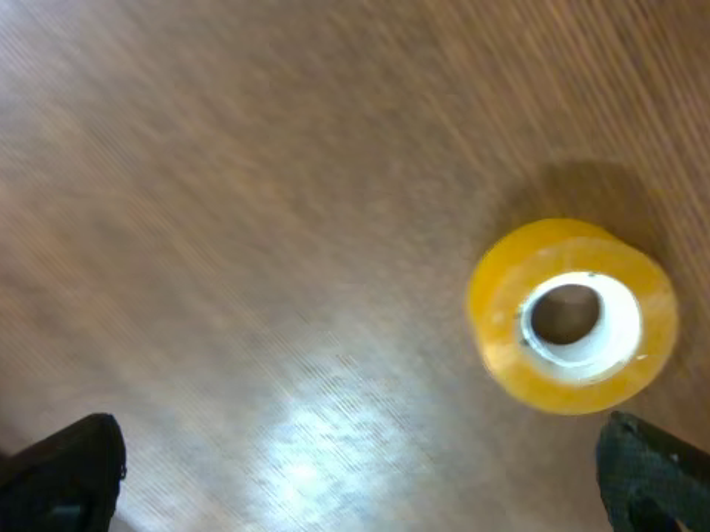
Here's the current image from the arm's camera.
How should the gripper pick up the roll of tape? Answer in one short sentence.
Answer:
Close the fingers gently on opposite outer sides of the roll and lift it straight up.
Distance of the yellow tape roll at (x=571, y=314) relative to pixel (x=451, y=371)?
Answer:
0.043 meters
Estimate the distance from the camera to pixel (x=528, y=126).
Answer:
0.133 meters
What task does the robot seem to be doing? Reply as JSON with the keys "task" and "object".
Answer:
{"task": "reaching to pick up an object", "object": "roll of tape"}
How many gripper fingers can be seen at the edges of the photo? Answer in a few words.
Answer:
Two gripper fingers.
Camera-to-yellow tape roll at (x=571, y=314) range?
Answer:
0.152 meters
Please report the distance between the lens and pixel (x=272, y=247).
Answer:
0.149 meters
